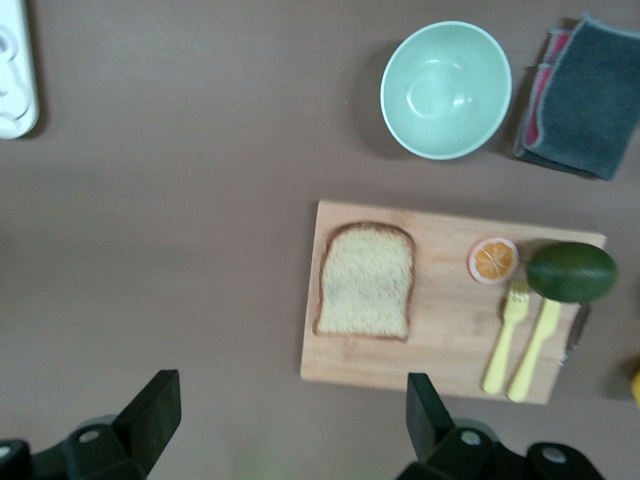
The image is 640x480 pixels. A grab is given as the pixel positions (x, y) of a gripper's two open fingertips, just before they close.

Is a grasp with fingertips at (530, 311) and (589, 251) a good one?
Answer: No

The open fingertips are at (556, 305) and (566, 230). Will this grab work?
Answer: Yes

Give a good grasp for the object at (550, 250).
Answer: [[536, 299], [602, 243]]

